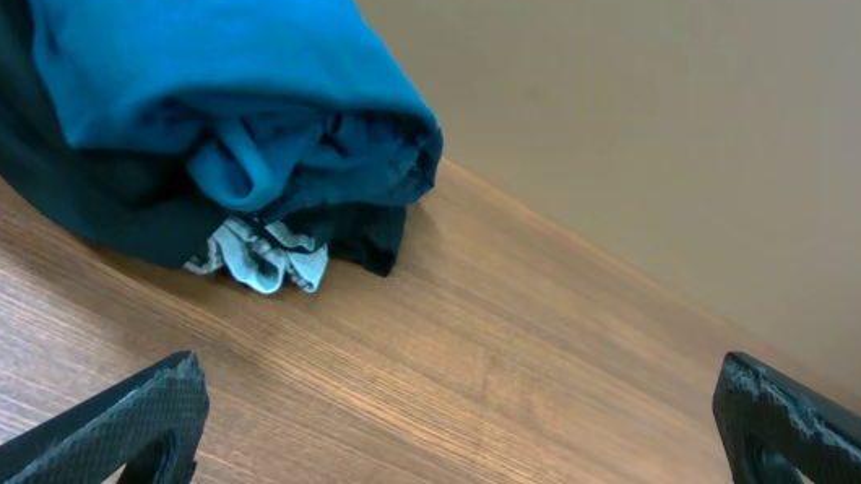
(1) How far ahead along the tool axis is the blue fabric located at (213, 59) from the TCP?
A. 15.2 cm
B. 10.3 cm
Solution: A
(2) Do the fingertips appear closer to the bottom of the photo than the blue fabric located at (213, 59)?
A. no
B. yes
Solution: B
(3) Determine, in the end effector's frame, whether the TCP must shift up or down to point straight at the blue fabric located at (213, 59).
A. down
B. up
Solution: B
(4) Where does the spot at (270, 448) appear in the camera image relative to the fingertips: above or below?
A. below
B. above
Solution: A
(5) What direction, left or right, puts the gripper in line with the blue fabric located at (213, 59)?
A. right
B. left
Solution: B
